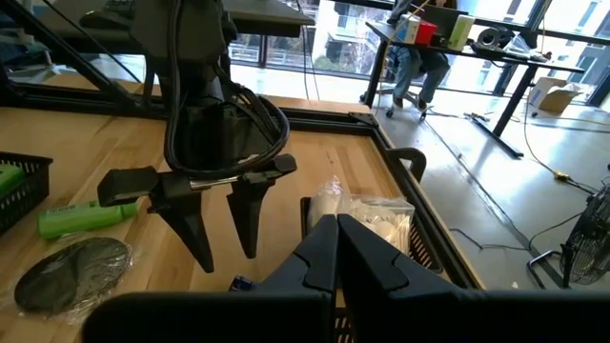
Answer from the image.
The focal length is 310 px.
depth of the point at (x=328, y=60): 11.5 feet.
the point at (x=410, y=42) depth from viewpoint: 7.1 feet.
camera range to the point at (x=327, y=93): 10.5 feet.
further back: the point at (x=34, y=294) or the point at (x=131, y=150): The point at (x=131, y=150).
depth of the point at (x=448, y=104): 11.6 feet.
